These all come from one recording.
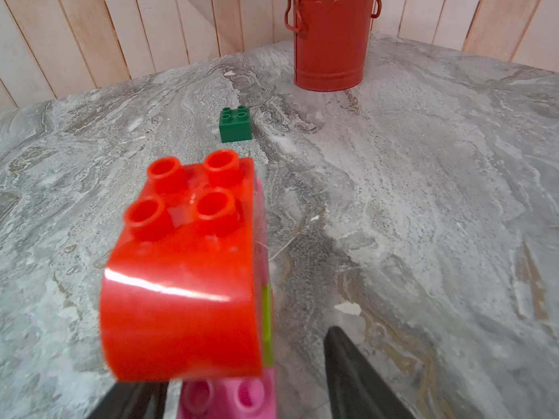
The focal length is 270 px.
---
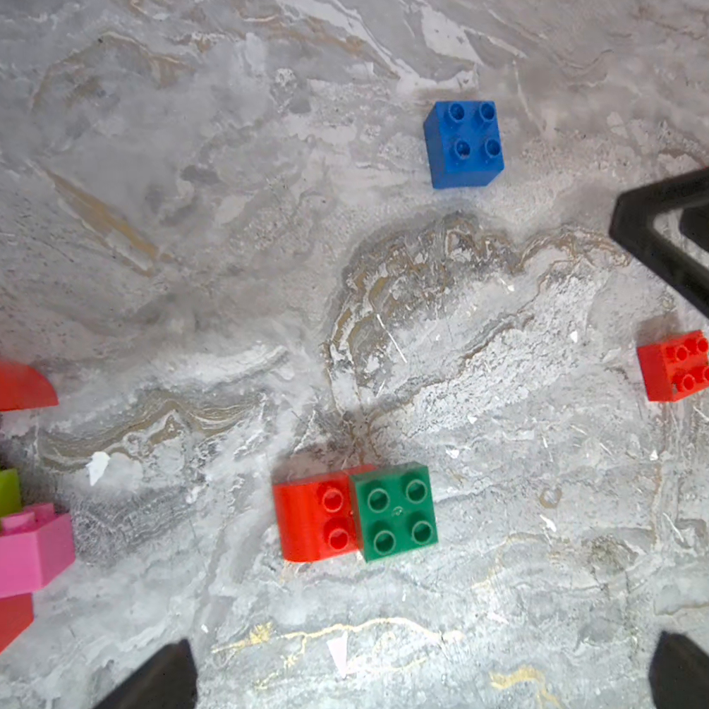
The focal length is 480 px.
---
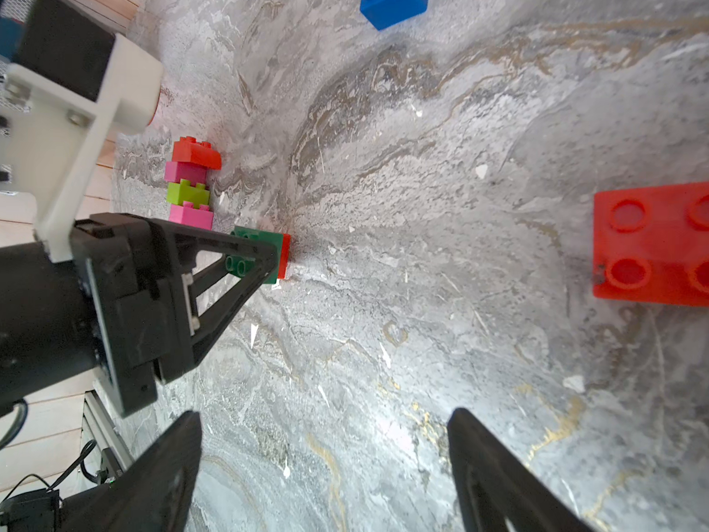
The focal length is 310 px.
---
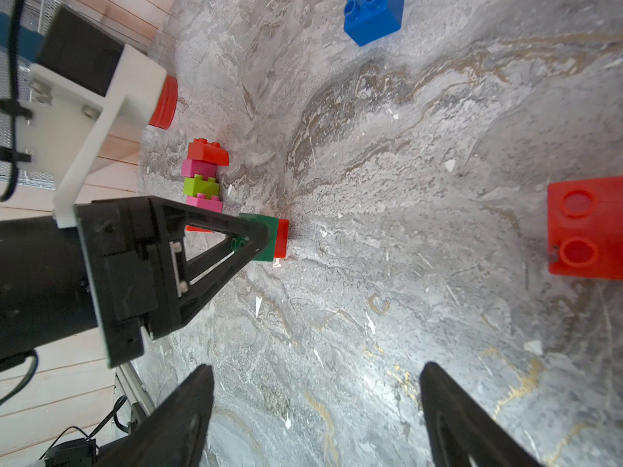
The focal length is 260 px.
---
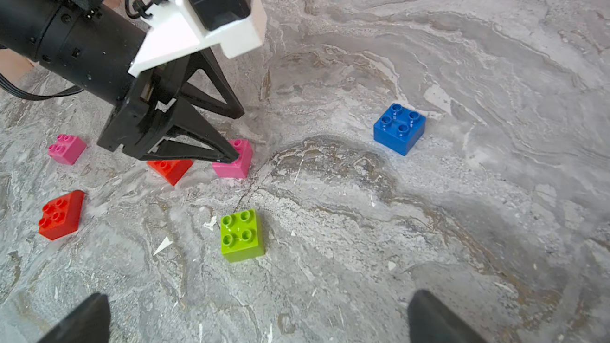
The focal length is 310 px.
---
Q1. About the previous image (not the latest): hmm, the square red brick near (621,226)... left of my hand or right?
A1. Right, as far as I can tell.

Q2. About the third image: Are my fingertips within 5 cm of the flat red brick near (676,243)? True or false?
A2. False

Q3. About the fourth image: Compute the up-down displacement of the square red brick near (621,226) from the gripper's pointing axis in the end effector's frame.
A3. 5.1 cm up in the tool frame.

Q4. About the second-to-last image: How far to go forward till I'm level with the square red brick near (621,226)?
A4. Approximately 1.4 cm.

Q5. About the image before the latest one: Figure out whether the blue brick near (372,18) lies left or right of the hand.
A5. My answer: right.

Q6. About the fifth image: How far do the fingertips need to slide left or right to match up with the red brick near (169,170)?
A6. Around 10.2 cm left.

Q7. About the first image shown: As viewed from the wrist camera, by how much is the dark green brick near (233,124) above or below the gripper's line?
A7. 1.9 cm up in the wrist view.

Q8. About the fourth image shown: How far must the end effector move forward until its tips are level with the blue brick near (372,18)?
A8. 13.7 cm along the approach axis.

